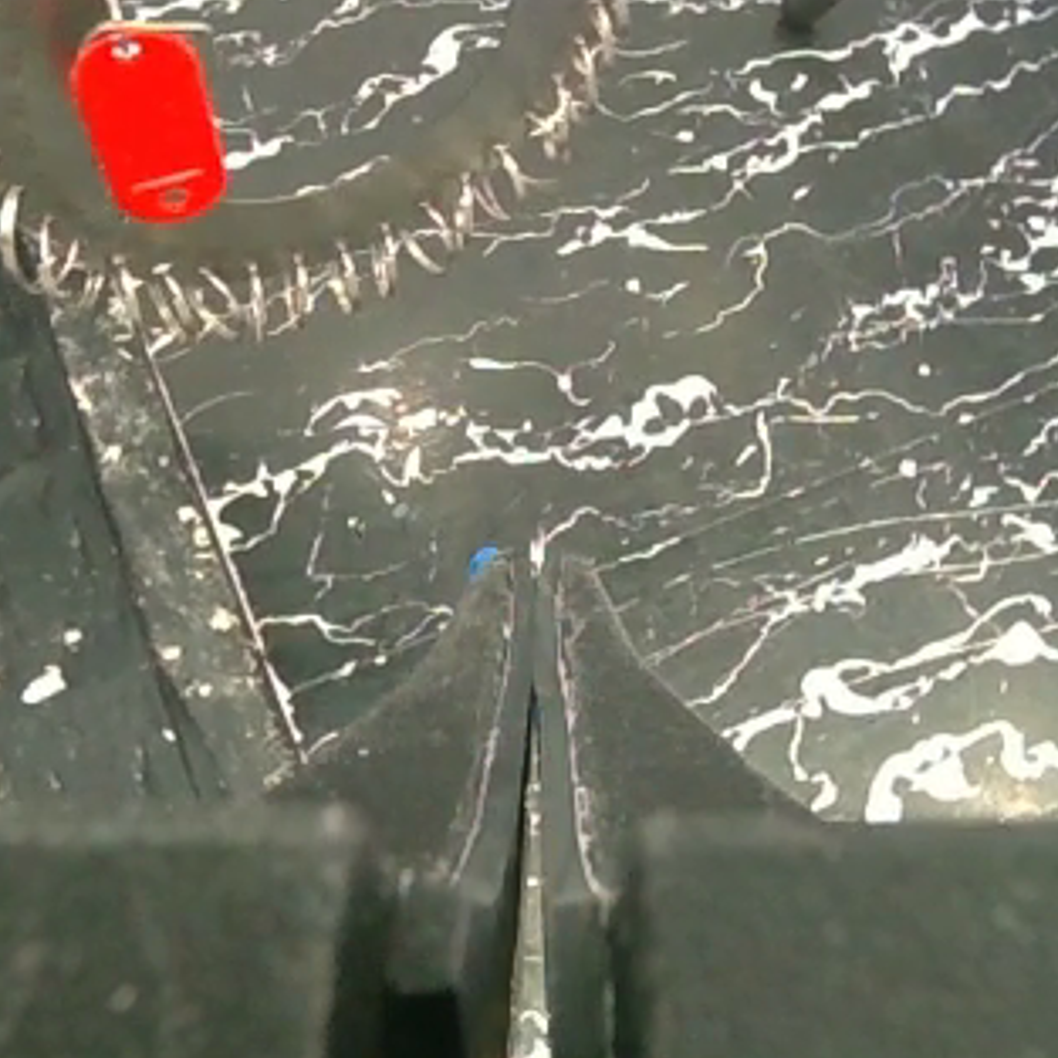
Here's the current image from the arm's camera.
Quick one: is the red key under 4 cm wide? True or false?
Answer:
True.
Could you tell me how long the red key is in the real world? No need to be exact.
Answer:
4 cm.
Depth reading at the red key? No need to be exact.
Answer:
23 cm.
